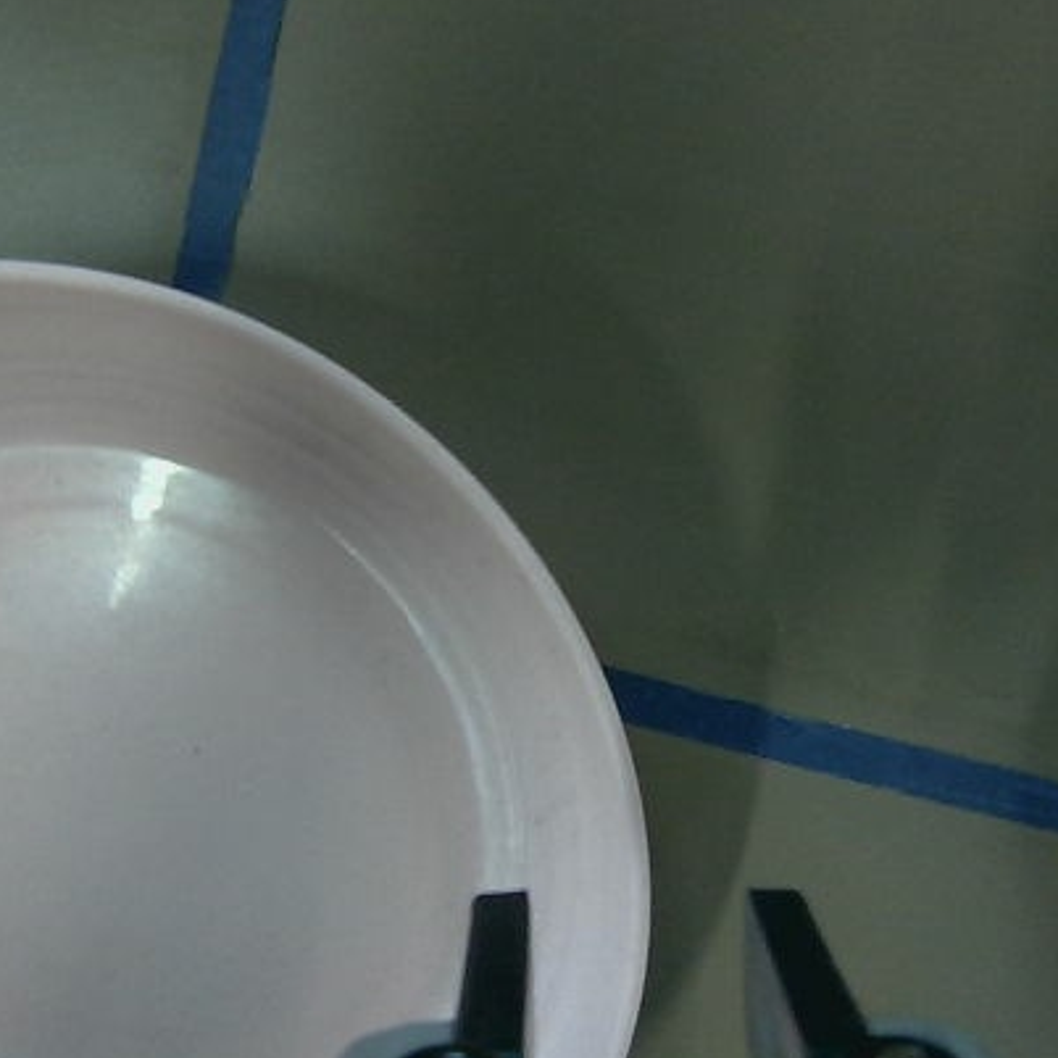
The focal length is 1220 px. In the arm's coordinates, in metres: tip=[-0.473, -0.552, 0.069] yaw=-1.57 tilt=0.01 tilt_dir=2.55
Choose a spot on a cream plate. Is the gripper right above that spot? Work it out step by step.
Cream plate: pixel (140, 690)
Where the gripper would land: (619, 838)
Offset right in the picture ≈ -0.087 m
Offset up in the picture ≈ 0.021 m
Picture right, in the arm's axes = (cos(yaw), sin(yaw)) = (cos(-1.57), sin(-1.57)) = (0.001, -1.000)
Picture up, in the arm's axes = (-sin(yaw), cos(yaw)) = (1.000, 0.001)
Move = offset right × picture right + offset up × picture up = -0.087 × (0.001, -1.000) + 0.021 × (1.000, 0.001) = (0.021, 0.087) m
Goal = tip + move = (-0.473, -0.552) + (0.021, 0.087) = (-0.452, -0.465) m
Distance to move = √(0.021² + 0.087²) = 0.089 m
Lined up (within 0.02 m)? 0.089 ≥ 0.02, so no
